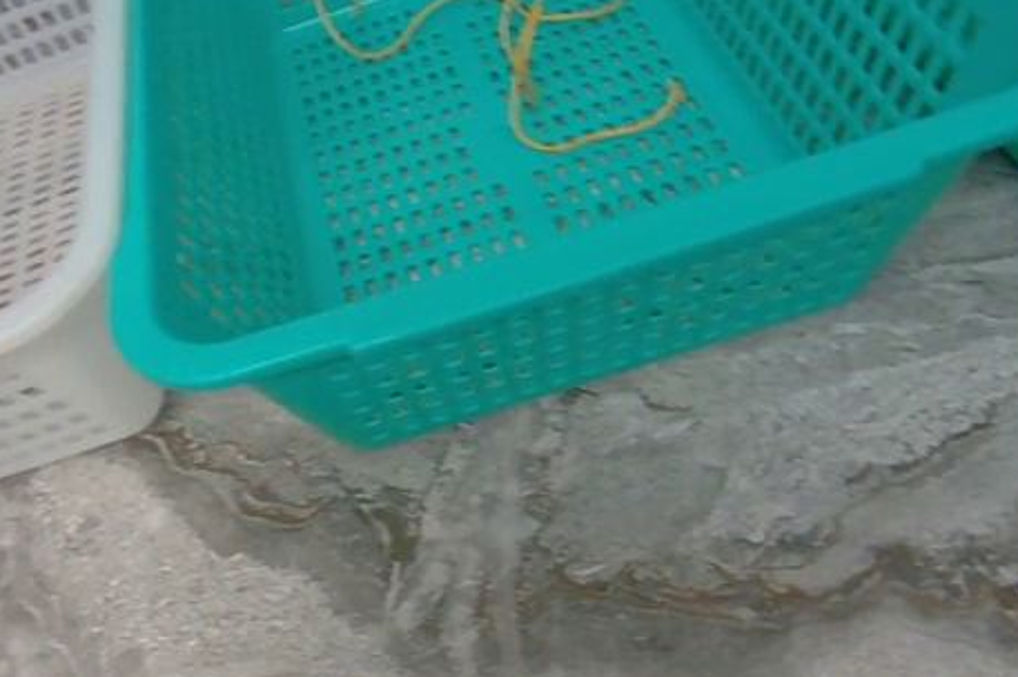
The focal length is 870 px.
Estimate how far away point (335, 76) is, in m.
0.441
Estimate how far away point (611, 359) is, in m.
0.291
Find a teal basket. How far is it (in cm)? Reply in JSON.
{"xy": [350, 246], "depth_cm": 37.1}
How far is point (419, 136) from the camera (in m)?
0.399
